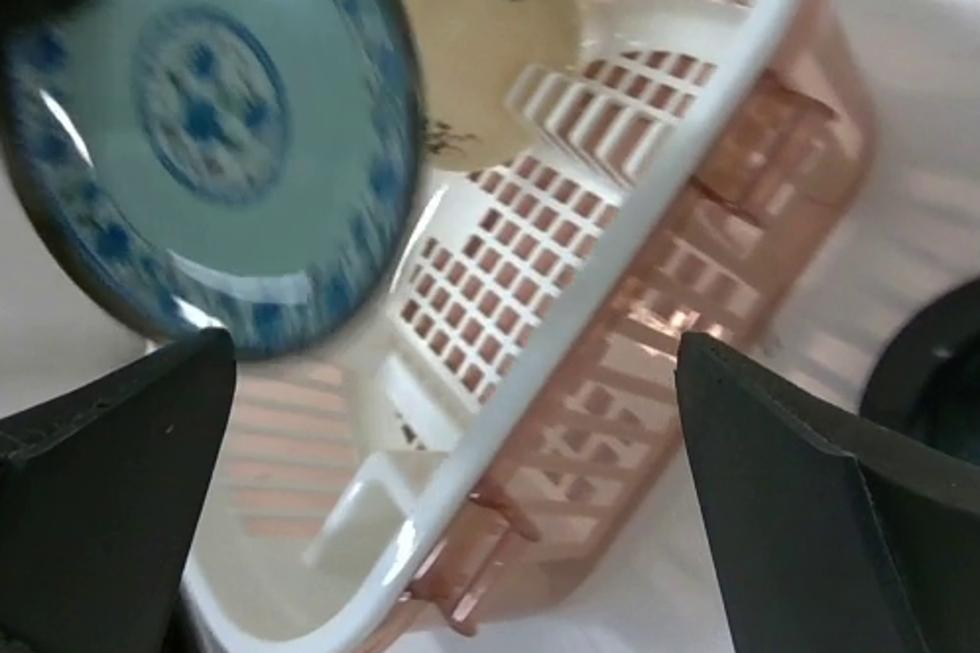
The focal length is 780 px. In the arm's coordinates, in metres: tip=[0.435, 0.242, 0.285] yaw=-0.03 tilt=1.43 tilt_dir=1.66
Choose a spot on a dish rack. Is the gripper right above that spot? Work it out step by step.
Dish rack: at (353, 504)
Where the gripper would land: (872, 533)
Gap right in the picture ≈ -0.209 m
Gap up in the picture ≈ 0.022 m
Picture right, in the arm's axes = (cos(yaw), sin(yaw)) = (cos(-0.03), sin(-0.03)) = (1.000, -0.030)
Picture up, in the arm's axes = (-sin(yaw), cos(yaw)) = (0.030, 1.000)
Move = gap right · picture right + gap up · picture up = -0.209 · (1.000, -0.030) + 0.022 · (0.030, 1.000) = (-0.208, 0.028) m
New position = tip + move = (0.435, 0.242) + (-0.208, 0.028) = (0.227, 0.270) m
Length of the move = √((-0.208)² + 0.028²) = 0.210 m
Lined up (within 0.02 m)? 0.210 ≥ 0.02, so no
